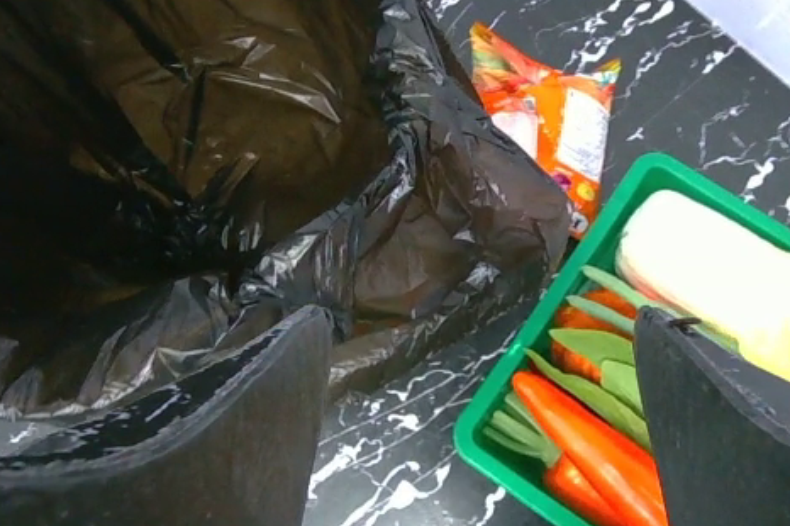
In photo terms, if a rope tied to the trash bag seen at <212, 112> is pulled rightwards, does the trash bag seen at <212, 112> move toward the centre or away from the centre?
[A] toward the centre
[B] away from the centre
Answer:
A
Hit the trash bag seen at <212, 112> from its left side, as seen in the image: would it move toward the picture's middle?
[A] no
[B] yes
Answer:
B
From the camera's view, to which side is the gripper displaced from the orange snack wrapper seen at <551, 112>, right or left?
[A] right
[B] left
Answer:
B
